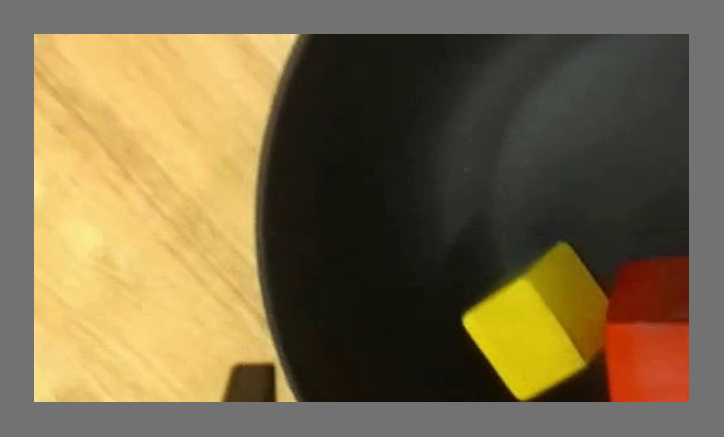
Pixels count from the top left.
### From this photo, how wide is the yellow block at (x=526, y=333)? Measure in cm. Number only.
3.4

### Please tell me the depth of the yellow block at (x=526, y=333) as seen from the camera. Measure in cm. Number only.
23.1

